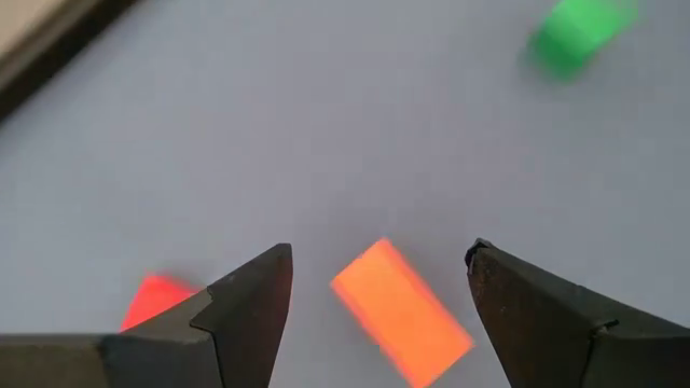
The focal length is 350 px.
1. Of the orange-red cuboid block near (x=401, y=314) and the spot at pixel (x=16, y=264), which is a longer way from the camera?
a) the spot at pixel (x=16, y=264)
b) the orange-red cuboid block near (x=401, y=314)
a) the spot at pixel (x=16, y=264)
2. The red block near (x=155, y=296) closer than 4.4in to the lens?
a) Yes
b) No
b) No
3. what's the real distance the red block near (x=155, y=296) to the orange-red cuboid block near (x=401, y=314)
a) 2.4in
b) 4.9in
b) 4.9in
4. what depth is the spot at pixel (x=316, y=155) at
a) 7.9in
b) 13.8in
a) 7.9in
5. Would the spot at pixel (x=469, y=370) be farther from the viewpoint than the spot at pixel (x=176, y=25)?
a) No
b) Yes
a) No
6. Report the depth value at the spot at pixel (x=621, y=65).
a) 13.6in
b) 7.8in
b) 7.8in
